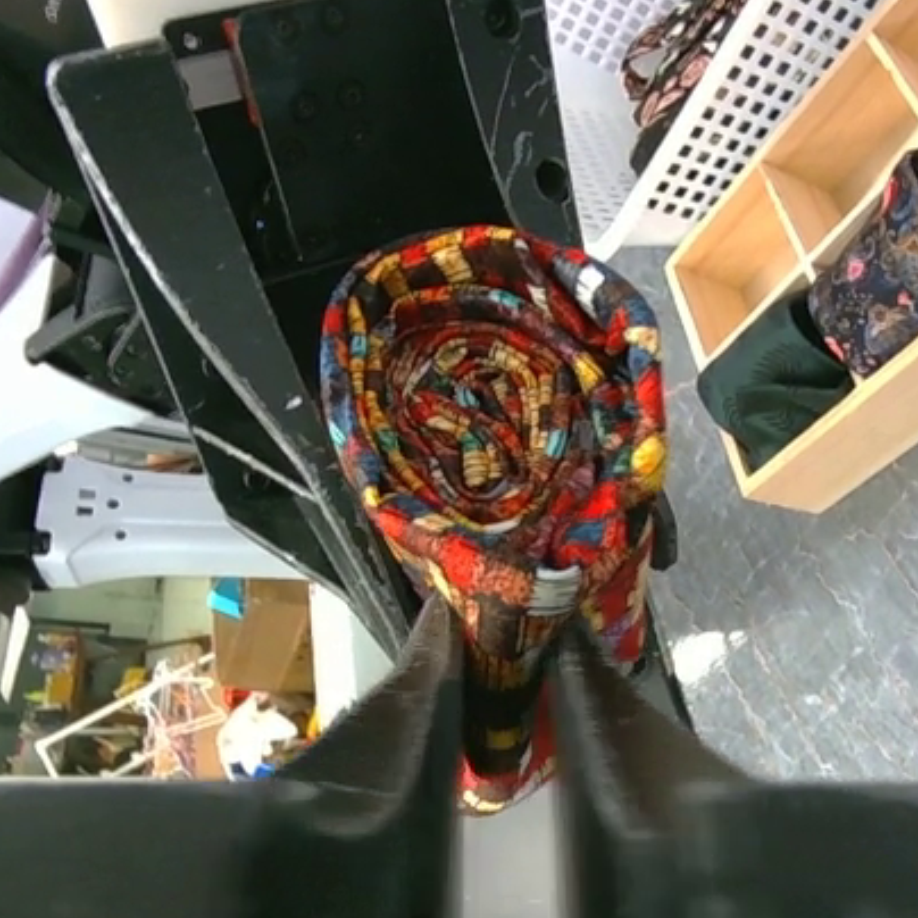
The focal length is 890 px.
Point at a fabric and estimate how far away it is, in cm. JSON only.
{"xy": [491, 360], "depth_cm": 15.0}
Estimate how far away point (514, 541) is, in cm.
12.6
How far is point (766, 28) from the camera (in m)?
0.402
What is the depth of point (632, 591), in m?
0.133
